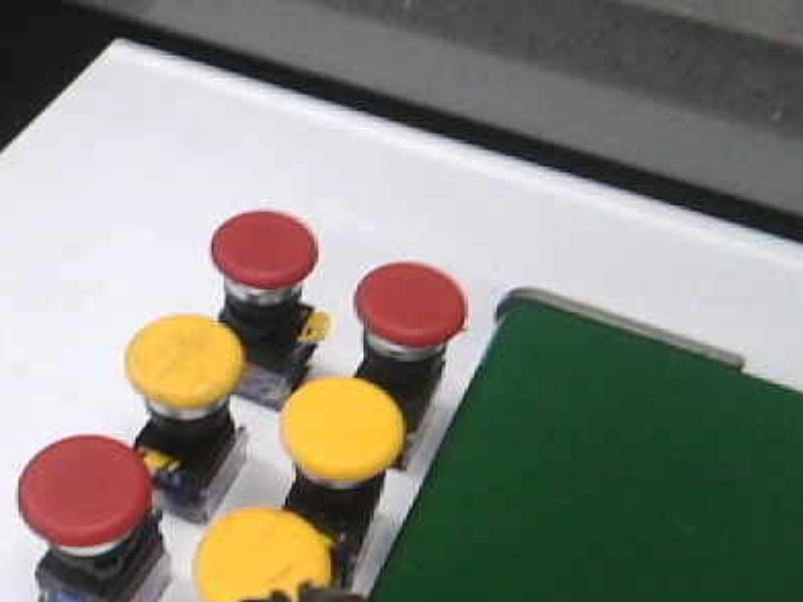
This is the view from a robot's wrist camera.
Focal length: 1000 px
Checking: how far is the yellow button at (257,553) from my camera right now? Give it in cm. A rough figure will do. About 28cm.
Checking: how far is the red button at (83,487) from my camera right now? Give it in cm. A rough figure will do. About 29cm.
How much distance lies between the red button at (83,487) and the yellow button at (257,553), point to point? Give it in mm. About 55mm, straight-line.
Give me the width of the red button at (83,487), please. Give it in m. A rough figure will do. Just about 0.04m.
